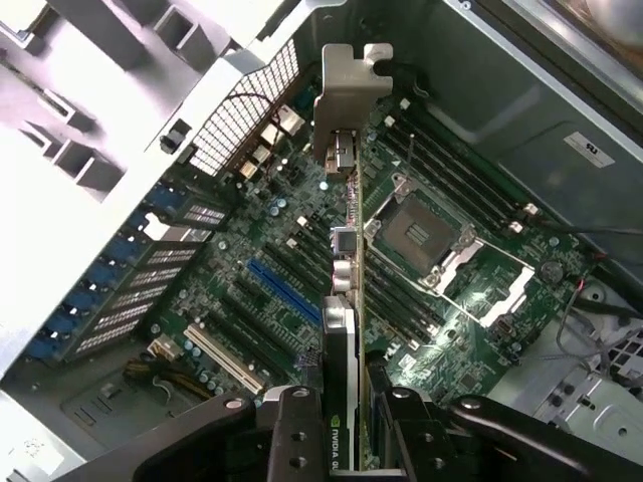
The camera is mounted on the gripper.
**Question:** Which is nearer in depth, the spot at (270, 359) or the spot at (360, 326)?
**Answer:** the spot at (360, 326)

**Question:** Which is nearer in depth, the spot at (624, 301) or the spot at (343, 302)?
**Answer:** the spot at (343, 302)

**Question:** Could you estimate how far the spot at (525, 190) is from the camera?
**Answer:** Maybe 353 mm.

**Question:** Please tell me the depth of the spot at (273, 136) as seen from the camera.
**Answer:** Somewhere near 335 mm.

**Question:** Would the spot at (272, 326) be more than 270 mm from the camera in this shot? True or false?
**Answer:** true

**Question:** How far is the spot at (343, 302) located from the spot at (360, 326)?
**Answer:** roughly 13 mm

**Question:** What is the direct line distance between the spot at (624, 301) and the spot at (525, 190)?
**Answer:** Best guess: 149 mm.

